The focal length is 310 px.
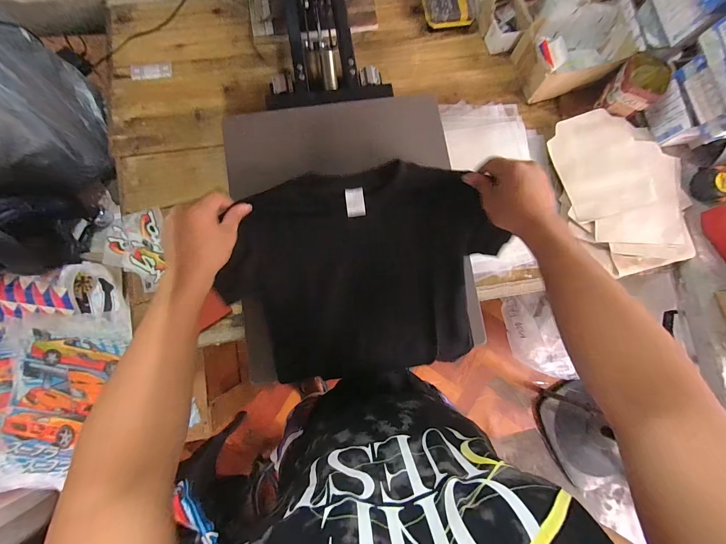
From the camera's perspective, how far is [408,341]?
492 millimetres

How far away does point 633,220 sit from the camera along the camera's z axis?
660mm

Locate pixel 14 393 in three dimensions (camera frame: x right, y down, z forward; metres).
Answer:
(-0.734, 0.256, 0.647)

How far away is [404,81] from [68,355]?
971 mm

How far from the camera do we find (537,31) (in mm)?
669

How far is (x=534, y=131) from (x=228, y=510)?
1367mm

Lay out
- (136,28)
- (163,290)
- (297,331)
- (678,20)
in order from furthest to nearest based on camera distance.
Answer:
(136,28), (678,20), (297,331), (163,290)

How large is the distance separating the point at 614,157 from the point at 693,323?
412 millimetres

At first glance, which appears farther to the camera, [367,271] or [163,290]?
[367,271]

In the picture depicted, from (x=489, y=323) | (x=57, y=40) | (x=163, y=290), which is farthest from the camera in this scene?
(x=489, y=323)

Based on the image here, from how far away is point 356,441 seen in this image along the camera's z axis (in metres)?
0.34

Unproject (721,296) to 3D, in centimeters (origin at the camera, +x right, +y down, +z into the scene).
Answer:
(76.6, 5.2, 65.7)

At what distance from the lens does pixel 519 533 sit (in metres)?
0.19

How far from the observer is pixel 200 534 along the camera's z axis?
0.80 meters

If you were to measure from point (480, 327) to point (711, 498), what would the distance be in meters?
0.31

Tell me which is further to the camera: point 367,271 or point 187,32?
point 187,32

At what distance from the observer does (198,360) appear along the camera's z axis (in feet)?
2.23

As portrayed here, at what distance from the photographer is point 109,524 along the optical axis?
0.747ft

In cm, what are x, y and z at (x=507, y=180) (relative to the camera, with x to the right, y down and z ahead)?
(18.1, -11.4, 38.5)

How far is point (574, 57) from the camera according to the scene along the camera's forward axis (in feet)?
2.32

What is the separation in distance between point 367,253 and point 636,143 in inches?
26.50

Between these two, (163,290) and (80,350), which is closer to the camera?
(163,290)

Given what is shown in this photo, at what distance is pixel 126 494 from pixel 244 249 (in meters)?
0.28
